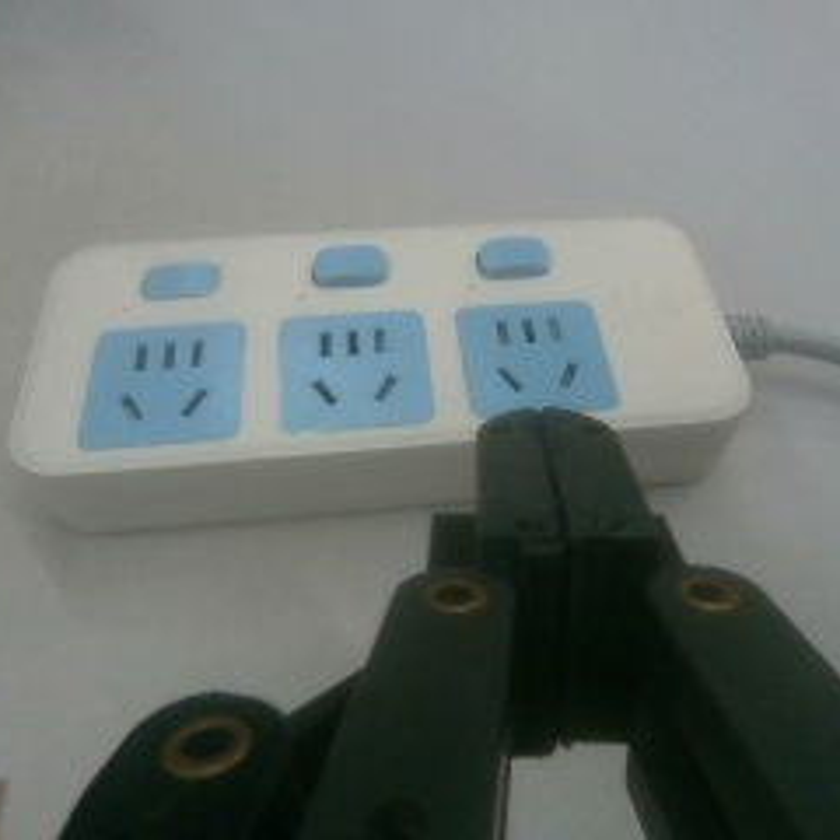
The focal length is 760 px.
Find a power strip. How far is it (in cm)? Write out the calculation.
Pixel: (267, 376)
Edges: (22, 394), (731, 349)
Apparent size = √((731 - 22)² + (394 - 349)²) = 710 px
True size ≈ 16.4 cm
Distance from the camera = focal length × true size / apparent size = 760 × 16.4 / 710 = 17.6 cm
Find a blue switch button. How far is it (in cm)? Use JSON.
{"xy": [516, 253], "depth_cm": 19.7}
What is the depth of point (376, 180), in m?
0.260
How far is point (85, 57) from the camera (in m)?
0.292
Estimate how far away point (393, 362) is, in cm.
17.8
